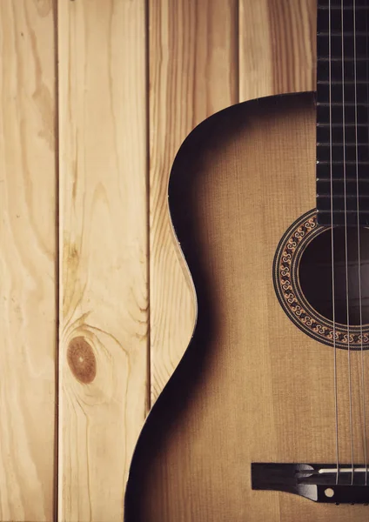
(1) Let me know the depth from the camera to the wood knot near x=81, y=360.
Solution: The depth is 73.4 centimeters.
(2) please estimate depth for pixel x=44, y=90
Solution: Depth: 74.9 centimeters.
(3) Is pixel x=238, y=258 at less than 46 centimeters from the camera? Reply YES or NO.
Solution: NO.
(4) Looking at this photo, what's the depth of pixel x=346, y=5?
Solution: I'd say 64.8 centimeters.
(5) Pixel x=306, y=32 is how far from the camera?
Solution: Pixel x=306, y=32 sits about 73.6 centimeters away.
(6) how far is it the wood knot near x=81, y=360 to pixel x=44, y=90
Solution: 25.7 centimeters or so.
